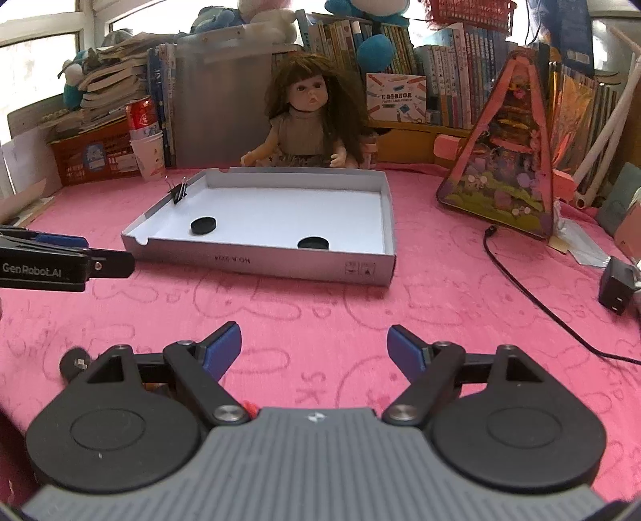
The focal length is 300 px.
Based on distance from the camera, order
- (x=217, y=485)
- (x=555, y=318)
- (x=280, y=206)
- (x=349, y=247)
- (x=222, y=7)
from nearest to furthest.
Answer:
(x=217, y=485)
(x=555, y=318)
(x=349, y=247)
(x=280, y=206)
(x=222, y=7)

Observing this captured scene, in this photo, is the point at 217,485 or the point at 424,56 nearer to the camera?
the point at 217,485

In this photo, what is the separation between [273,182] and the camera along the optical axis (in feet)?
1.55

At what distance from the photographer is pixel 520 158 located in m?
0.32

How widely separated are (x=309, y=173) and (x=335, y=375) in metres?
0.34

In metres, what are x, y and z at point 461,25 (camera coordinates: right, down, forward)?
(0.288, -0.460, 0.411)

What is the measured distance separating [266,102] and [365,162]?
0.21 m

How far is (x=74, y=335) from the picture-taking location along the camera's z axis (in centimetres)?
21.2

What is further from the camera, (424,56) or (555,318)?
(424,56)

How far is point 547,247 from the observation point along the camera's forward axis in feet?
1.06

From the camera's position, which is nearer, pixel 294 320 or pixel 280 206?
pixel 294 320

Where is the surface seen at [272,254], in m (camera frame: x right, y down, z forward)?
(-0.041, -0.002, 0.271)

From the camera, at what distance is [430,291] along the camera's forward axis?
0.876 feet

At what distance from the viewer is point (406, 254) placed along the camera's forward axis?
319mm

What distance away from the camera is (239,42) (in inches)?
19.10

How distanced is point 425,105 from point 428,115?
2.1 centimetres

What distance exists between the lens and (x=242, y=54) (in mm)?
497

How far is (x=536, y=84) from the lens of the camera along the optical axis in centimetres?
25.0

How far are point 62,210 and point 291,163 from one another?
0.53 meters

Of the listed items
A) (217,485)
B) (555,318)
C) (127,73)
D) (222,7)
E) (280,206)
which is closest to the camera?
(217,485)

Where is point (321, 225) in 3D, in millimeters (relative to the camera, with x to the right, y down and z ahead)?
(5, -39, 370)

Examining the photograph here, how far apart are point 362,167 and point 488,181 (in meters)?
0.23

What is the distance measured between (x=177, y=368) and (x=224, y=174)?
1.496 feet
